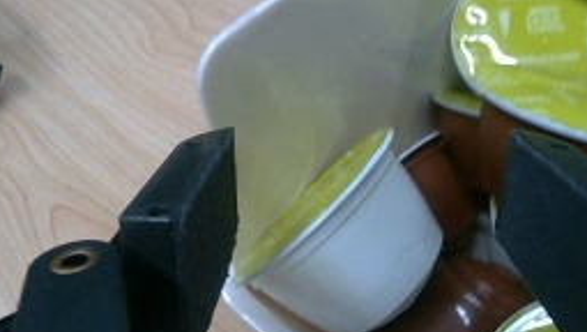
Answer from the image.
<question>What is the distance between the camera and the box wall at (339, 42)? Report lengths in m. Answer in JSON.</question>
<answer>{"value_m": 0.131}</answer>
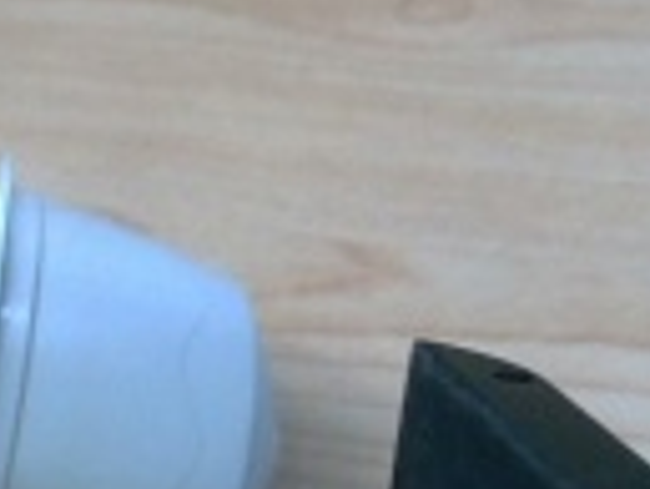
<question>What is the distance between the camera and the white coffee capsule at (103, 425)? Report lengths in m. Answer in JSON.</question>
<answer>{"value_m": 0.085}</answer>
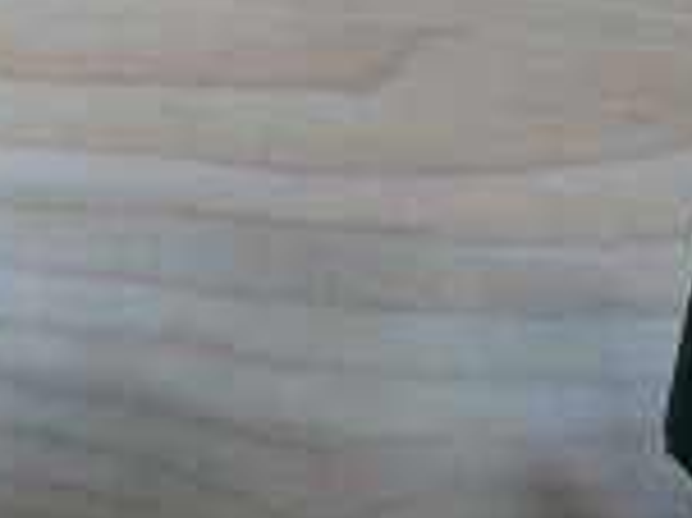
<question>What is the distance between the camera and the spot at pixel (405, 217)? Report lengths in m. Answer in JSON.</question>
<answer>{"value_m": 0.134}</answer>
